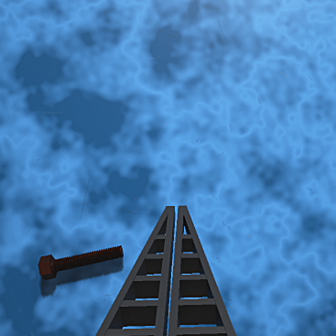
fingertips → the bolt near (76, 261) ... 67 millimetres
